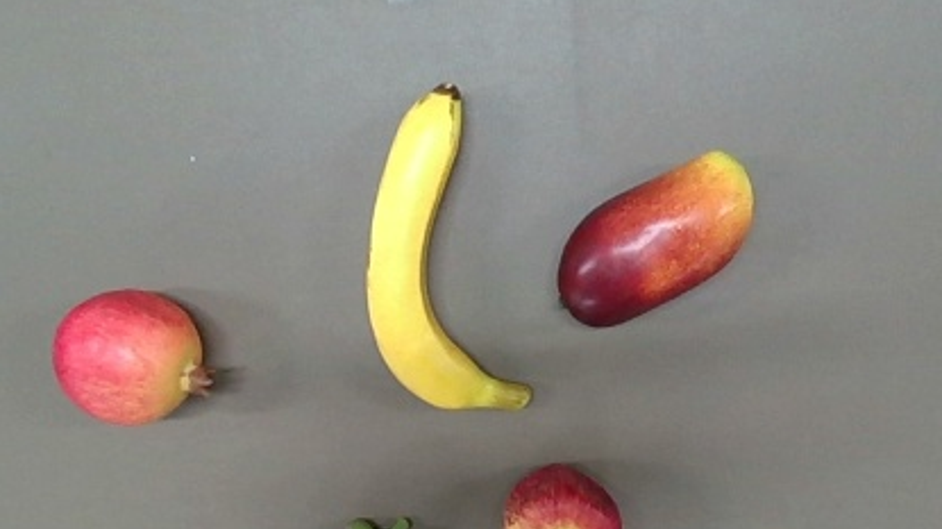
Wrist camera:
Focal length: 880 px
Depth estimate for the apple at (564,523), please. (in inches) roughly 20.1 in
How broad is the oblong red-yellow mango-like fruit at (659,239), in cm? roughly 6.3 cm
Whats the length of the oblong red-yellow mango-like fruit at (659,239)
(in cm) roughly 11.6 cm
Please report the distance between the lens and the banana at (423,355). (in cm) roughly 50.5 cm
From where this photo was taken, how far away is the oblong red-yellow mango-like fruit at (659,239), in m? roughly 0.467 m
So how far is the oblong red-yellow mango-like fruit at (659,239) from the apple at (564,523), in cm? roughly 17.1 cm
